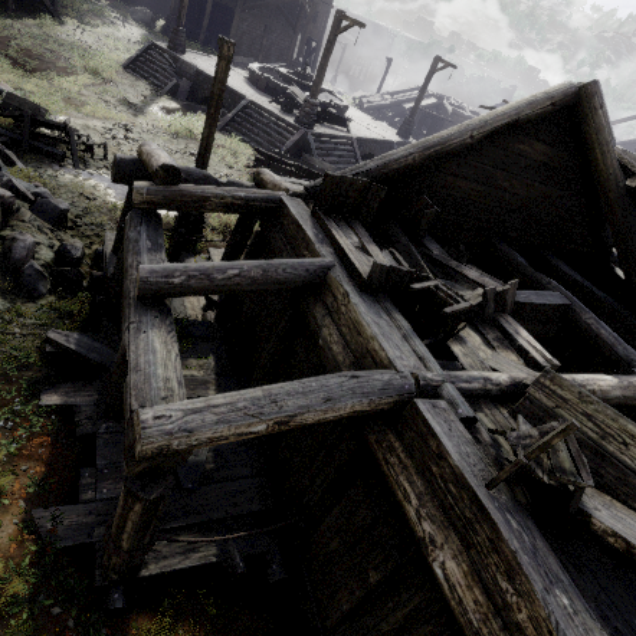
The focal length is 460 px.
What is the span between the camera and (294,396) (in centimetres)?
406

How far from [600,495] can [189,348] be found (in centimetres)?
660

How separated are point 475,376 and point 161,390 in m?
3.23

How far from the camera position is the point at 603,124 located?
8192mm

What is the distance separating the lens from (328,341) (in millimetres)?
5572

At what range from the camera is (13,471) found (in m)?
5.60

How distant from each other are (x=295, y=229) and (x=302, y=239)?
1.06ft

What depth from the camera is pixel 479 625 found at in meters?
3.35

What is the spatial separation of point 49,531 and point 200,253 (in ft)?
26.2

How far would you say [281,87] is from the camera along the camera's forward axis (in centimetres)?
2459

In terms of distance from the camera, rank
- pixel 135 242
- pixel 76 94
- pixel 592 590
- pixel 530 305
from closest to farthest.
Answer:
1. pixel 592 590
2. pixel 135 242
3. pixel 530 305
4. pixel 76 94

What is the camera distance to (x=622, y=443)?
166 inches

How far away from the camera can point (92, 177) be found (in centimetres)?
1339

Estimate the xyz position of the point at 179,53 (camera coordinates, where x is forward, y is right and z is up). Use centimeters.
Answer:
(2550, -767, 1456)

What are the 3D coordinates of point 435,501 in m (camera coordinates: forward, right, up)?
(3.93, 1.00, -1.57)

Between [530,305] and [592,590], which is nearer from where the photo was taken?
[592,590]

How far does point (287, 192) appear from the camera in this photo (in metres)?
7.92

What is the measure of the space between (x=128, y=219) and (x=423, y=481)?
18.7 feet

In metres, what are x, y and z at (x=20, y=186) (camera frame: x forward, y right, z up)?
(10.23, -6.61, 2.92)

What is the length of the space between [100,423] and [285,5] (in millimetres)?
41328

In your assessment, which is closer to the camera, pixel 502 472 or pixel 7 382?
pixel 502 472

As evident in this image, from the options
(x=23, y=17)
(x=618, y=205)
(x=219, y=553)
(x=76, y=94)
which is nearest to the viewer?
(x=219, y=553)

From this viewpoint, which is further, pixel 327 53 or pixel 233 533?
pixel 327 53
